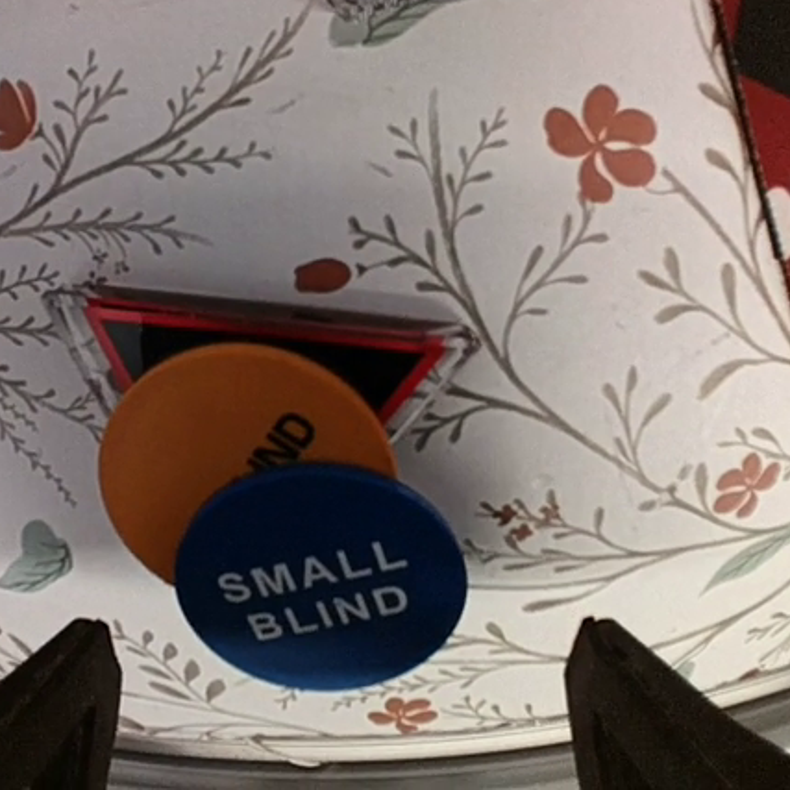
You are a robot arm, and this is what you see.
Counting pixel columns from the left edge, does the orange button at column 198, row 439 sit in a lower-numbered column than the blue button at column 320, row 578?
Yes
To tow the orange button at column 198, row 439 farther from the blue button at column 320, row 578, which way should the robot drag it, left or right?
Left
